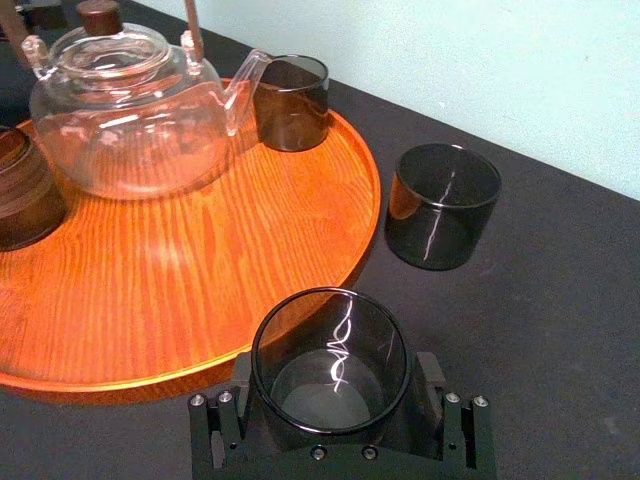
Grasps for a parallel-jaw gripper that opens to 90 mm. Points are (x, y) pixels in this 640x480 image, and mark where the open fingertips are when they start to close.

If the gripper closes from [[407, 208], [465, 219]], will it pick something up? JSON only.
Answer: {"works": false, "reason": "too_narrow"}

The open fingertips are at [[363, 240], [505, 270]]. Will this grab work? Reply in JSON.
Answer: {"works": false, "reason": "slips"}

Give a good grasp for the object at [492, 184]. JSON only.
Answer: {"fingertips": [[375, 189], [503, 223]]}

